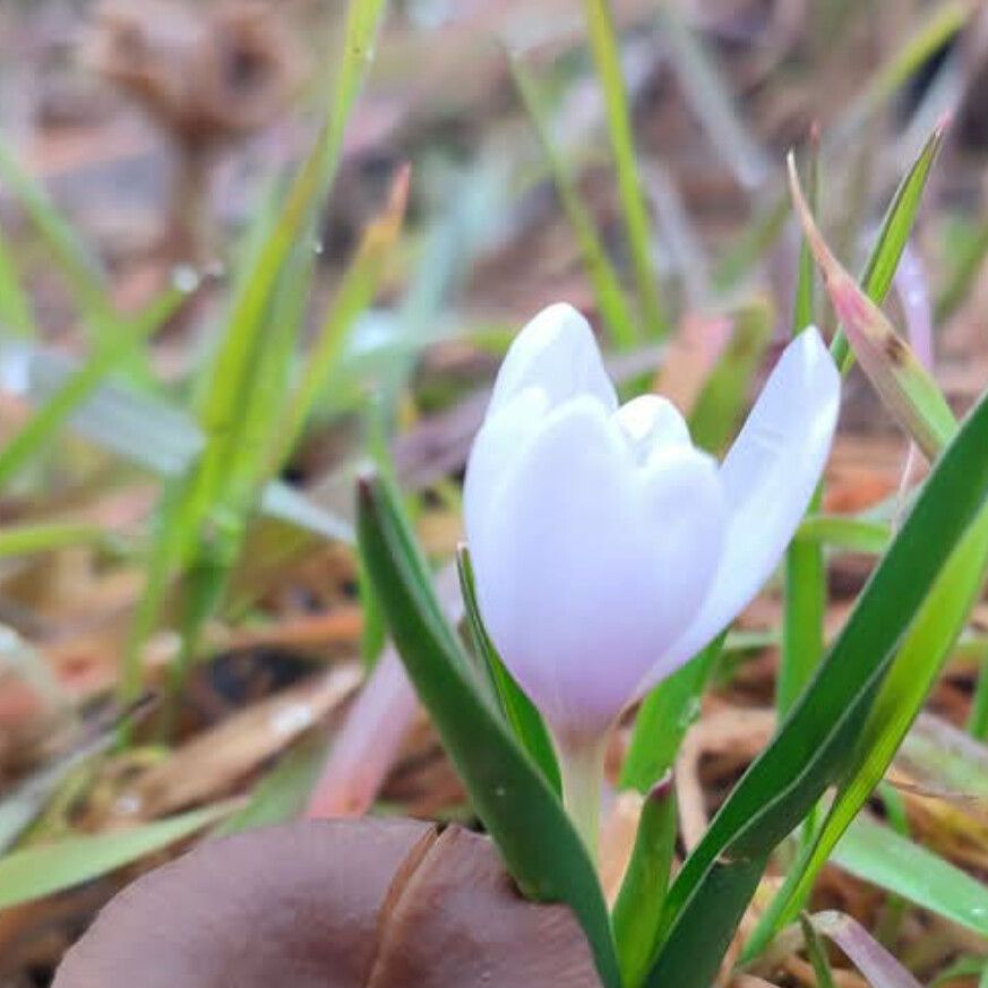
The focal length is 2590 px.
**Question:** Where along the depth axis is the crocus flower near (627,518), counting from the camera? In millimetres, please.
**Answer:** 146 mm.

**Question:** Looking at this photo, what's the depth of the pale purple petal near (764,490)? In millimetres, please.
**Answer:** 155 mm.

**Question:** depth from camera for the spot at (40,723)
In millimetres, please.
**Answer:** 238 mm.

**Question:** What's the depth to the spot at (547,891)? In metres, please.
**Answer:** 0.159 m.

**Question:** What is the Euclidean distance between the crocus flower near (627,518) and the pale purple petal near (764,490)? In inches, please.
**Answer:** 0.5 in.

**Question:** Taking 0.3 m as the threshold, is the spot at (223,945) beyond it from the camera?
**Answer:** No.

